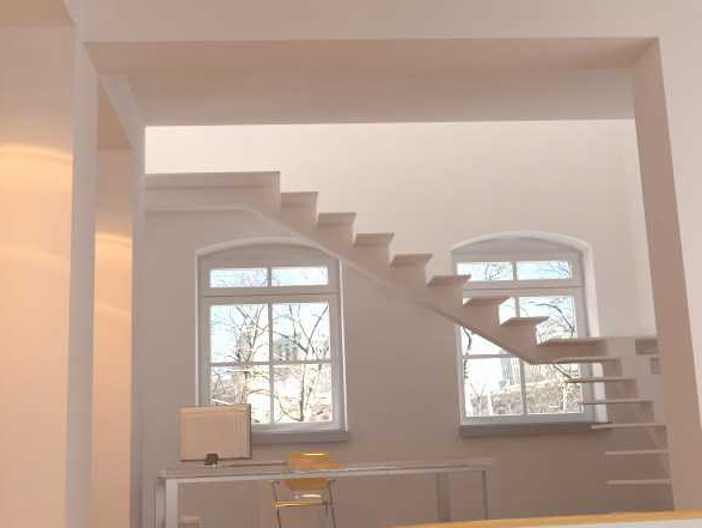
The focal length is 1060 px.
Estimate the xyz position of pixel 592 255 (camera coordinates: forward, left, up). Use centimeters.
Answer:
(968, -220, 8)

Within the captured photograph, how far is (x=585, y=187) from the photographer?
9.79 meters

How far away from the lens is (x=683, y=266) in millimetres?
5611

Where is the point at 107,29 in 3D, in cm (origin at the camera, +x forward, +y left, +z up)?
(563, 131, 126)

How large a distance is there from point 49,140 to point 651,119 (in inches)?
130

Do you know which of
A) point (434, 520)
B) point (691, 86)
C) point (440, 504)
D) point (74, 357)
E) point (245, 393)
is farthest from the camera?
point (245, 393)

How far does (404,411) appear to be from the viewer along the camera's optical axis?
9.32m

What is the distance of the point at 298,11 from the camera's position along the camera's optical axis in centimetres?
572

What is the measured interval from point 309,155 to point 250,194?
3.29 feet

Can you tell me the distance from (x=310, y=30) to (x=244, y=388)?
246 inches

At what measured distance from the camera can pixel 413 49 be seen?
5896mm

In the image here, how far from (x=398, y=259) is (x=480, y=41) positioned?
2974 millimetres

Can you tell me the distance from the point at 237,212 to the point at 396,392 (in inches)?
83.9

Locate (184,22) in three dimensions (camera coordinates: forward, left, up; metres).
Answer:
(5.67, 0.90, 1.30)

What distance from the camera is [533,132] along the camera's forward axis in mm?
9856

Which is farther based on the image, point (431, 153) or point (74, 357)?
point (431, 153)

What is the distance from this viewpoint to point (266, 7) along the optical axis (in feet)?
18.7

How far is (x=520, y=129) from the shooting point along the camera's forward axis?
9850mm

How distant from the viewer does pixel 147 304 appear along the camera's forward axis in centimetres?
933

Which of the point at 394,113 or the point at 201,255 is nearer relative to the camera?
the point at 394,113

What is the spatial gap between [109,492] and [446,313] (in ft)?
10.3

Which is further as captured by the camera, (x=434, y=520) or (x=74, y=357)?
(x=434, y=520)

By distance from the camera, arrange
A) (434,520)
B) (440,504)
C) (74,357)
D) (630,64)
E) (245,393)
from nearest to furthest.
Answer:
1. (74,357)
2. (630,64)
3. (440,504)
4. (434,520)
5. (245,393)
